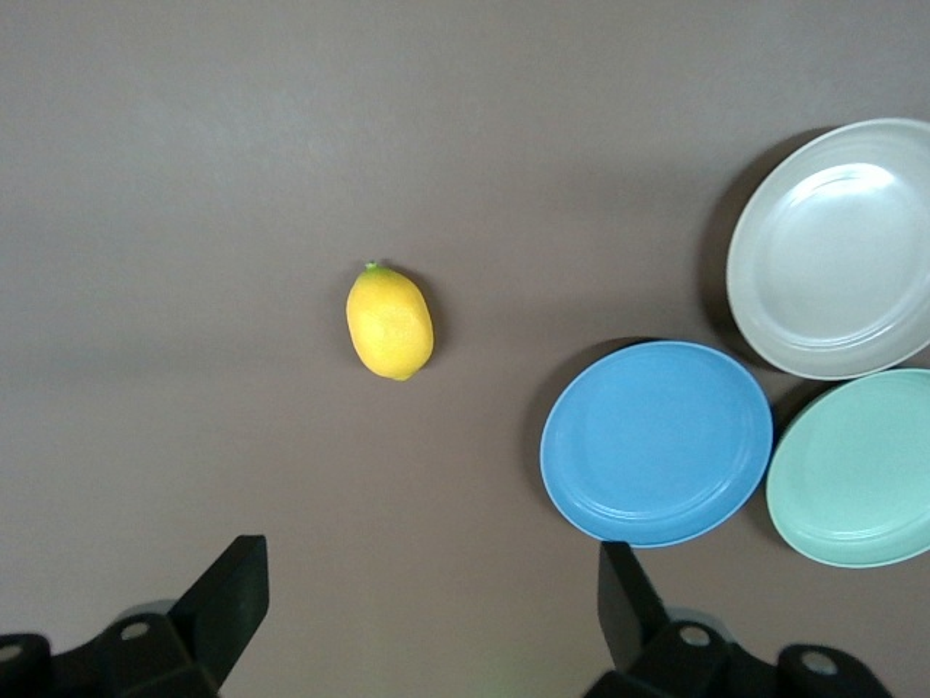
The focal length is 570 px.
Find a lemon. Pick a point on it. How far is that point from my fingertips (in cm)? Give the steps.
Where the fingertips would meet: at (434, 568), depth: about 16.4 cm
Lemon: at (385, 306), depth: about 41.2 cm
Ahead = object depth - fingertip depth = 41.2 - 16.4 = 24.8 cm
Right of the fingertips: about -5.1 cm
Down from the fingertips: about -9.8 cm
Total distance = sqrt(ahead^2 + right^2 + down^2) = sqrt(24.8^2 + (-5.1)^2 + (-9.8)^2) = 27.1 cm
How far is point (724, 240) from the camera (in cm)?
44.8
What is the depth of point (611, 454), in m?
0.506
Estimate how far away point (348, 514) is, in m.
0.534
